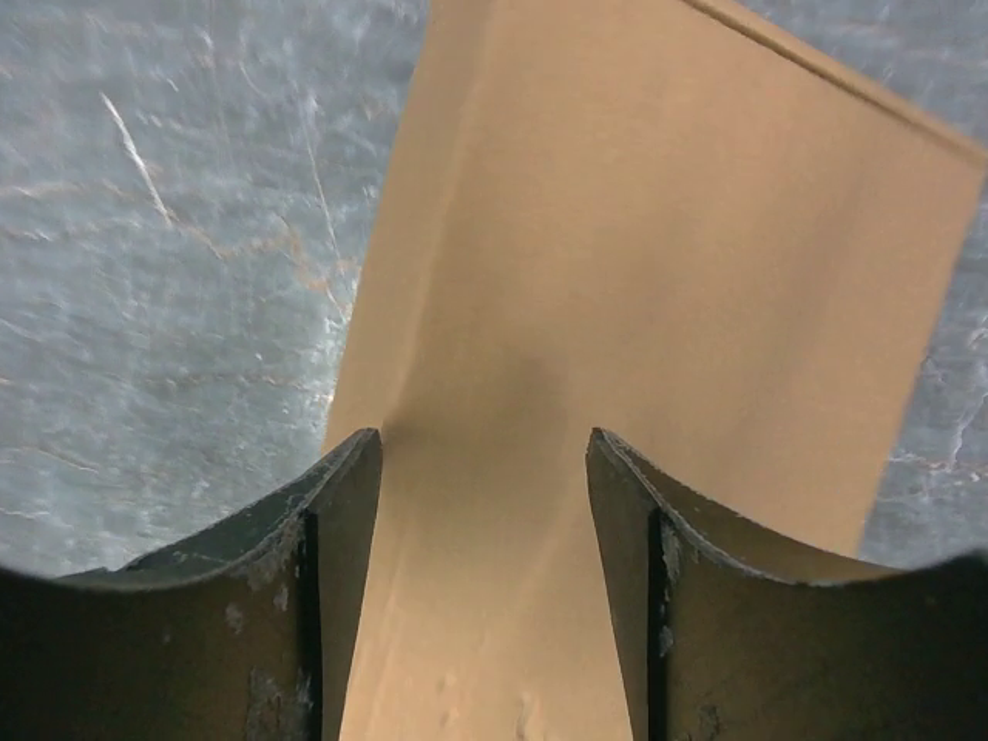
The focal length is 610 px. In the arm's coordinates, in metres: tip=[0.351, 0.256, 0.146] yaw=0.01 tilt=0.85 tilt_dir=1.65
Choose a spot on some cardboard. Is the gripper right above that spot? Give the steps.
Cardboard: pixel (664, 230)
Where the gripper would land: (504, 402)
Error right in the picture ~ 0.067 m
Error up in the picture ~ 0.072 m
Picture right, in the arm's axes = (cos(yaw), sin(yaw)) = (cos(0.01), sin(0.01)) = (1.000, 0.010)
Picture up, in the arm's axes = (-sin(yaw), cos(yaw)) = (-0.010, 1.000)
Move = error right * picture right + error up * picture up = 0.067 * (1.000, 0.010) + 0.072 * (-0.010, 1.000) = (0.066, 0.073) m
New position = tip + move = (0.351, 0.256) + (0.066, 0.073) = (0.417, 0.329) m
Length of the move = sqrt(0.066**2 + 0.073**2) = 0.098 m
Lined up (within 0.02 m)? 0.098 >= 0.02, so no
